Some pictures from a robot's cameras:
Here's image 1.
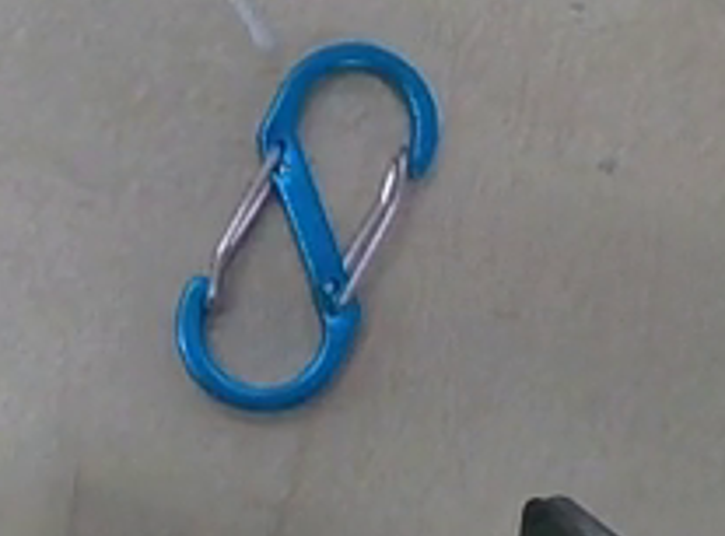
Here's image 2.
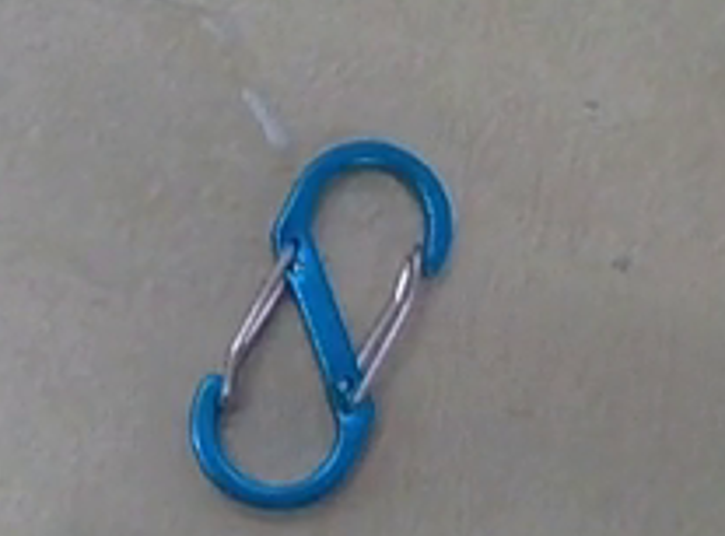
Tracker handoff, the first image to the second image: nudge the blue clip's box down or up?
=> Down.
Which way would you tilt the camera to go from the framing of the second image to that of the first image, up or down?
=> Down.
